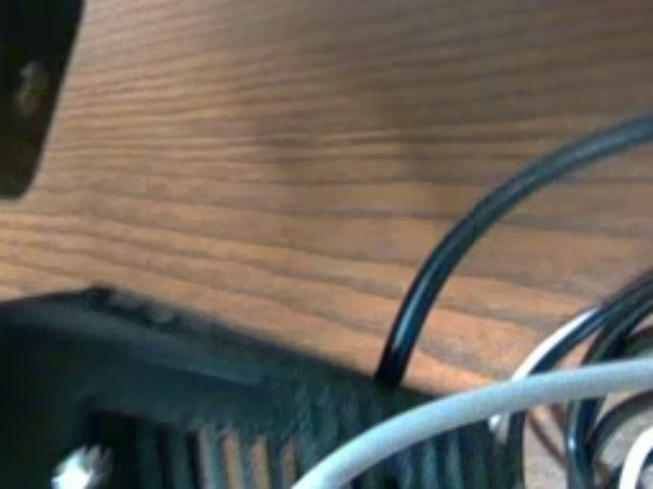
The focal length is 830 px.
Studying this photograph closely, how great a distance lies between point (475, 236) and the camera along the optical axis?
26.7 centimetres

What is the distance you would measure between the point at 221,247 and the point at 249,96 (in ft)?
0.20

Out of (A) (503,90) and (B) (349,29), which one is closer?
(A) (503,90)

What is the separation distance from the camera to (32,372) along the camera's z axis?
0.372 feet

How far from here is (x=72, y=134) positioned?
41.9cm

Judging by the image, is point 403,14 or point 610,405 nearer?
point 610,405

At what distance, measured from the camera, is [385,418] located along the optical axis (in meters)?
0.13

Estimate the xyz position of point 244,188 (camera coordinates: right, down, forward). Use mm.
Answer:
(-34, -22, 339)

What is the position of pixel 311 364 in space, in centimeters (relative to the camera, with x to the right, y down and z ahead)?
(-0.3, 1.9, 12.8)

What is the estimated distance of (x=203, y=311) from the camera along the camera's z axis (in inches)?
13.67

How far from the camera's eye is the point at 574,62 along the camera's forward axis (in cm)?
26.0

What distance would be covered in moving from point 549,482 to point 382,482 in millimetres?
139

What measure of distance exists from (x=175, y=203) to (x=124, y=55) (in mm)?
86

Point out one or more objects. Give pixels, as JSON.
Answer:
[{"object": "white cable", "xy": [613, 385]}]

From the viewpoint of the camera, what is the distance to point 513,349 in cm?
26.2

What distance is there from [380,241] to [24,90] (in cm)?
16.9

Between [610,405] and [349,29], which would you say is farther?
[349,29]

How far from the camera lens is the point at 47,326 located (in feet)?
0.38
